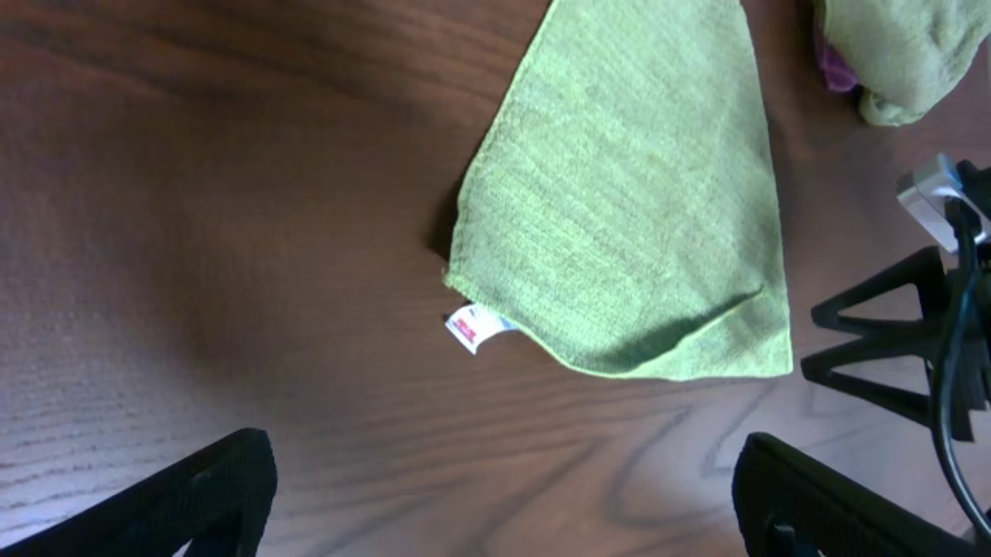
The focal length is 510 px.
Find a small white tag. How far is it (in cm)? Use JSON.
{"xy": [476, 324], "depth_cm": 25.7}
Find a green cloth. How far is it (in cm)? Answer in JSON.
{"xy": [617, 246], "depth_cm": 30.9}
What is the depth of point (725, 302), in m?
0.36
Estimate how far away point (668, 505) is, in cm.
33.4
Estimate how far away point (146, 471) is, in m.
0.18
